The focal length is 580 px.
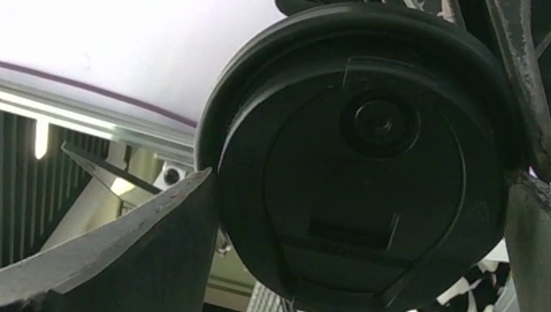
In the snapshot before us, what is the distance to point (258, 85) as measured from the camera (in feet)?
0.46

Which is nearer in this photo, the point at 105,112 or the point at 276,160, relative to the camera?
the point at 276,160

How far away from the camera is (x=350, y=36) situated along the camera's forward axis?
13.6 cm

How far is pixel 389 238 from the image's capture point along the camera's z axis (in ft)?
0.49

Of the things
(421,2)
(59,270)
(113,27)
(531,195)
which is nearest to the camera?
(59,270)

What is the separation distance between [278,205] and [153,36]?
70.8cm

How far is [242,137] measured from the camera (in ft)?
0.46

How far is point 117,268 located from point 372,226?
7.3 cm

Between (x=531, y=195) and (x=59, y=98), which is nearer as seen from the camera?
(x=531, y=195)

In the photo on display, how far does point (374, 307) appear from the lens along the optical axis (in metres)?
0.16

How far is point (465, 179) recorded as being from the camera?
138 mm

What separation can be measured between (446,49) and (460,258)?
0.183 feet

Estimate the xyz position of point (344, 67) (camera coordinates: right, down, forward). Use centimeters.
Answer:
(1.6, -2.0, 13.0)

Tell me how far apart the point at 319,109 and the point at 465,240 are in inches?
2.06

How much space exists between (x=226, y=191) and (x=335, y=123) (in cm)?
3.2

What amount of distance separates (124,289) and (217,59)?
74.1 cm

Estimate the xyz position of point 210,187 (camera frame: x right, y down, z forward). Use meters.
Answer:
(-0.015, 0.007, 0.144)

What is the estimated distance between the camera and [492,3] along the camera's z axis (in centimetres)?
15.4

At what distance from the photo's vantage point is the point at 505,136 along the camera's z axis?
0.455ft

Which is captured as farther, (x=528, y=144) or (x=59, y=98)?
(x=59, y=98)

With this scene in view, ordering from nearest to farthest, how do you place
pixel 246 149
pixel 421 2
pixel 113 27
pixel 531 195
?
pixel 531 195 < pixel 246 149 < pixel 421 2 < pixel 113 27

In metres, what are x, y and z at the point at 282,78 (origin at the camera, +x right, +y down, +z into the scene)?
(0.002, -0.018, 0.135)

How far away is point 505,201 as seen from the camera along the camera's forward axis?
0.14 meters
